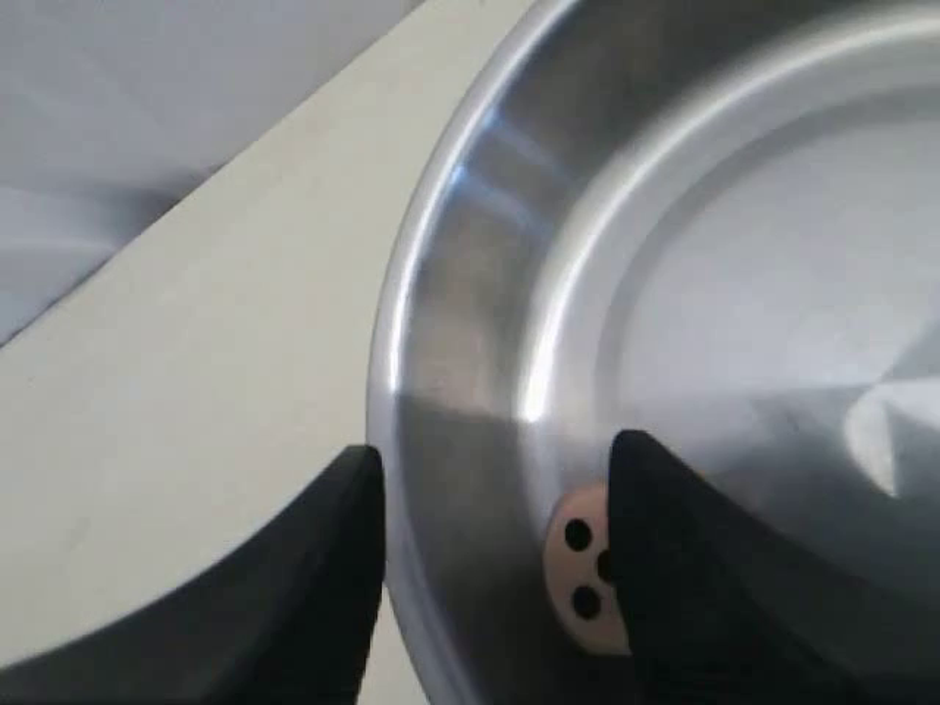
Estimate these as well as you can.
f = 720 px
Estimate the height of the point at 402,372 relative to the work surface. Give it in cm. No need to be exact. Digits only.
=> 5
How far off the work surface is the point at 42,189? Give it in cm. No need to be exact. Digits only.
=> 5
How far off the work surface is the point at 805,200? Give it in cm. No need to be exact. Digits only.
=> 0
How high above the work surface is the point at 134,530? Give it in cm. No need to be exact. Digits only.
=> 0
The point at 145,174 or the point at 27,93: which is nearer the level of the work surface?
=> point at 145,174
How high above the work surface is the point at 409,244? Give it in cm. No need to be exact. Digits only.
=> 4
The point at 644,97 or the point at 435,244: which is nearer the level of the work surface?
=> point at 644,97
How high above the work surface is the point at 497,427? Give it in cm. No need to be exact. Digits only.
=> 2
